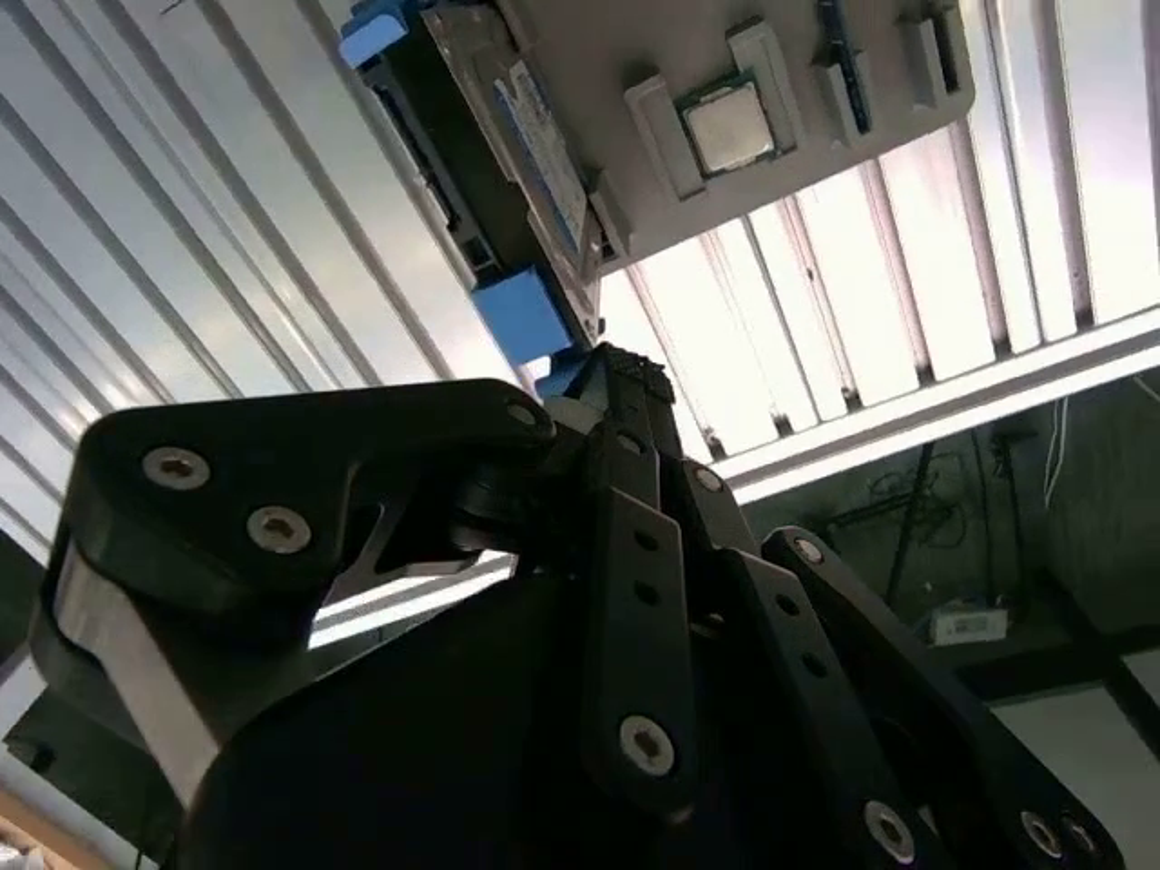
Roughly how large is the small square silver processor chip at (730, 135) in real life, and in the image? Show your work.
True span: about 3.2 cm
Opposite edges: (716, 94), (741, 165)
Span in pixels = sqrt((741 - 716)^2 + (165 - 94)^2) = 75 px
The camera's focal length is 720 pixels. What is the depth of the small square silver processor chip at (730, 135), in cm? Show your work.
Distance = focal length * true span / span in pixels = 720 * 3.2 / 75 = 30.7 cm
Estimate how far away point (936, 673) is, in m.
0.099
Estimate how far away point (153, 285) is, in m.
0.384
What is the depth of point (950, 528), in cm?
147.1
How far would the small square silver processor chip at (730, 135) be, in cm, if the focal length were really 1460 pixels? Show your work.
Distance = focal length * true span / span in pixels = 1460 * 3.2 / 75 = 62.3 cm
